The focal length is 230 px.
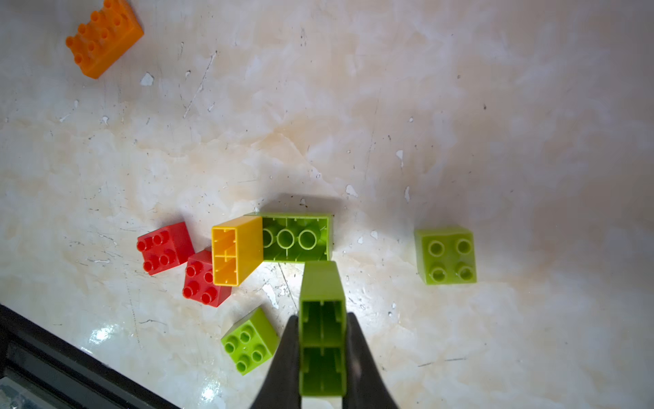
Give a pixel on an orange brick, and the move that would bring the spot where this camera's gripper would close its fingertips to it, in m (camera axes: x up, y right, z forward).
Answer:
[103, 37], offset (0.175, -0.182, 0.096)

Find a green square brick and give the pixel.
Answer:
(250, 340)

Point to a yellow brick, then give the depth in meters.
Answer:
[236, 251], 0.128 meters

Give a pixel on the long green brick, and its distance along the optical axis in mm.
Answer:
(300, 237), 160 mm

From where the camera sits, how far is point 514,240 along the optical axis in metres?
0.158

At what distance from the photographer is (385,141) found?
16.9 centimetres

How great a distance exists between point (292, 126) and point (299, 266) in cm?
10.4

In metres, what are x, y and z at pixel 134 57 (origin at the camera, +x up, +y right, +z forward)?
(0.114, -0.163, 0.202)

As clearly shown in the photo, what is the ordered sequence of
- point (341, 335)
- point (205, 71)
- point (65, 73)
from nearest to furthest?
point (341, 335) → point (205, 71) → point (65, 73)

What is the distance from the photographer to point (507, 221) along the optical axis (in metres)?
0.158

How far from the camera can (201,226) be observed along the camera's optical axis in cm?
20.0

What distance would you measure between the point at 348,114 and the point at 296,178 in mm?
61

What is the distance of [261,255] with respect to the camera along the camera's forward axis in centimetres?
15.8

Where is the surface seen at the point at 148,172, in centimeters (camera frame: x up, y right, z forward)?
(2.0, -15.4, 20.6)

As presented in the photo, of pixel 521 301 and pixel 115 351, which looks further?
pixel 115 351

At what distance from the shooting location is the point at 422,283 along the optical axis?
0.560ft

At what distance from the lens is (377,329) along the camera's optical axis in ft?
0.586

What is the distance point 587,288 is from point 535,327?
4.0 cm

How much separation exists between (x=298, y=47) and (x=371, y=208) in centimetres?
12.8

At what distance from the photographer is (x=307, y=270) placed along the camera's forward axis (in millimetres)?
104

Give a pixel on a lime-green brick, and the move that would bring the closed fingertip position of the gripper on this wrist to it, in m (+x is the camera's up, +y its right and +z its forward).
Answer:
[320, 283], offset (0.020, 0.000, -0.008)

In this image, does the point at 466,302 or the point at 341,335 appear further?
the point at 466,302
